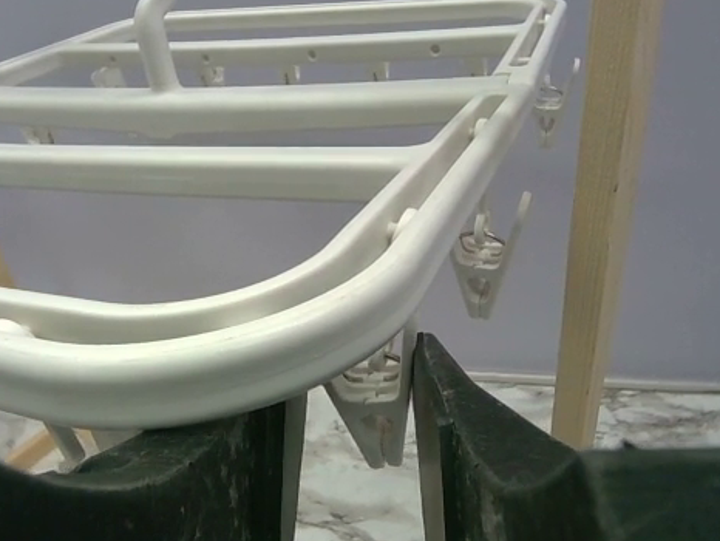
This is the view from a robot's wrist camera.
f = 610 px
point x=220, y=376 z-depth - 9.0 centimeters
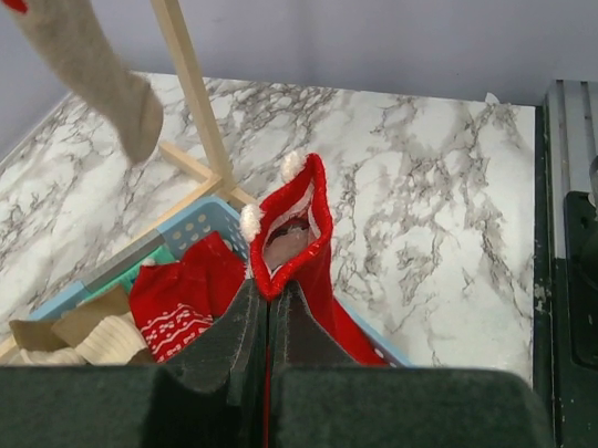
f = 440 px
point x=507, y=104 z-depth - 58.9 centimeters
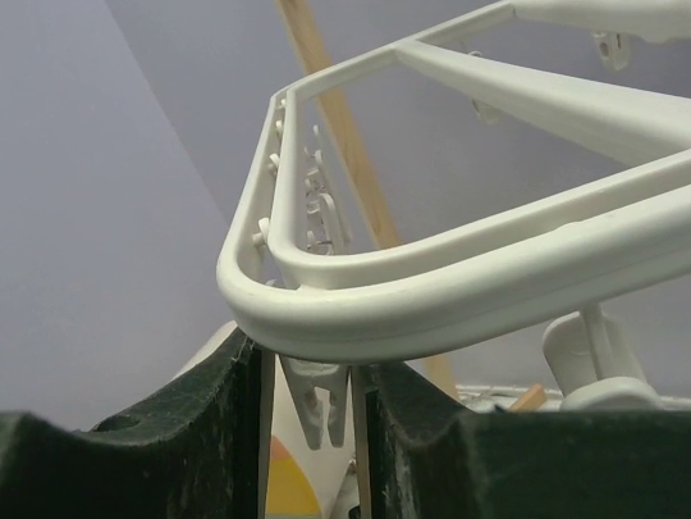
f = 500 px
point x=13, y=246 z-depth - 58.1 centimeters
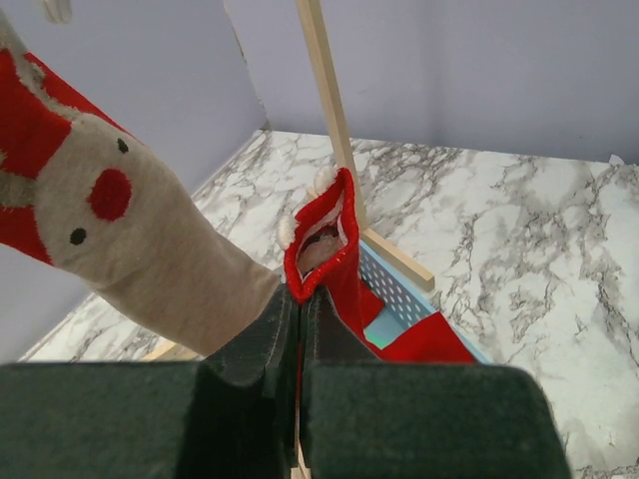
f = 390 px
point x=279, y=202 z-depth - 67.9 centimeters
